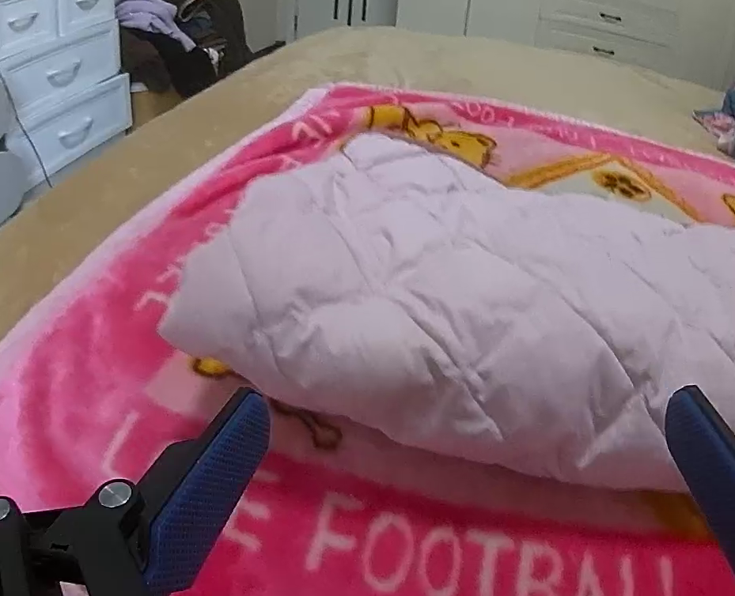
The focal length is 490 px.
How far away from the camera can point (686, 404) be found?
8.9 centimetres

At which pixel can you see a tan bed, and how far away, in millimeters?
[70, 231], 501 millimeters

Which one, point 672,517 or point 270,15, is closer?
point 672,517

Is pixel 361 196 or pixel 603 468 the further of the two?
pixel 361 196

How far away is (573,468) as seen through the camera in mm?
234

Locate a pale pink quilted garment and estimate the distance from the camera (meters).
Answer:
(529, 311), 0.243 meters

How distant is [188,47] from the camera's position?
5.097ft

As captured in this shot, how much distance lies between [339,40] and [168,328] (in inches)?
53.82

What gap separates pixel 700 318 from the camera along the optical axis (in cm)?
24.7

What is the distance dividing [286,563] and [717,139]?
4.074ft

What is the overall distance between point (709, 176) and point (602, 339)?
2.224ft

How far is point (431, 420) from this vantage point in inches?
9.33

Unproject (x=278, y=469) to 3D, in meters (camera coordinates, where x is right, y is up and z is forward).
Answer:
(-0.058, -0.104, 0.283)

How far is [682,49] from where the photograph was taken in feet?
6.794

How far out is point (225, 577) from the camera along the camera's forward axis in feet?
0.743

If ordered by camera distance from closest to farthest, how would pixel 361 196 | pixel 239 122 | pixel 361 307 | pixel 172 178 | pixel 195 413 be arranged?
1. pixel 361 307
2. pixel 195 413
3. pixel 361 196
4. pixel 172 178
5. pixel 239 122

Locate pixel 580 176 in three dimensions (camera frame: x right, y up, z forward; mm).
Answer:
(301, 174, 633)

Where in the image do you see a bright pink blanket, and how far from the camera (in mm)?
[505,579], 227 mm

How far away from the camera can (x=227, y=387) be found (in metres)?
0.334

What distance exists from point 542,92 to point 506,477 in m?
1.017
